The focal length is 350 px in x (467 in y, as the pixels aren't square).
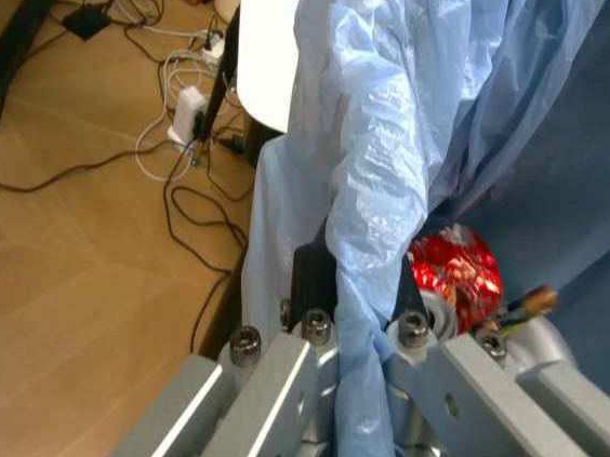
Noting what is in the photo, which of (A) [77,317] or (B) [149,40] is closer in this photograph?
(A) [77,317]

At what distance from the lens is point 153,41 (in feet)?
4.849

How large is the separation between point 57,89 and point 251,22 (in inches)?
45.59

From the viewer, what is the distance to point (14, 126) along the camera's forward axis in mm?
1047

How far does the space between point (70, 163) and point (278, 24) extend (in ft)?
3.231

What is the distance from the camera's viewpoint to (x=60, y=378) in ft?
2.618

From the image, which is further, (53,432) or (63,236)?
(63,236)

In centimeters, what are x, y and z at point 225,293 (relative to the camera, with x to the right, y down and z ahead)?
(-24.0, 15.0, 107.2)

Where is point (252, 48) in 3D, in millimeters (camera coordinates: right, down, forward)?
(-45, -116, 305)

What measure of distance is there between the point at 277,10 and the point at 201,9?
1.605 metres

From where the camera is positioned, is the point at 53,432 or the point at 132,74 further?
the point at 132,74

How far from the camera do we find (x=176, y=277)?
103.4 centimetres

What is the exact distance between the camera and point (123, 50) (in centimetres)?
138.5

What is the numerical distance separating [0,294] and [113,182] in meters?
0.364

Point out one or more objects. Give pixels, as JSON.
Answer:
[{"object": "crushed red can", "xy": [455, 271]}]

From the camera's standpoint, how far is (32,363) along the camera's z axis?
79.1 centimetres

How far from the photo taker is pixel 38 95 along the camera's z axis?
113.1 cm

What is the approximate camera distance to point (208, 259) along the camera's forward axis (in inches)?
43.46
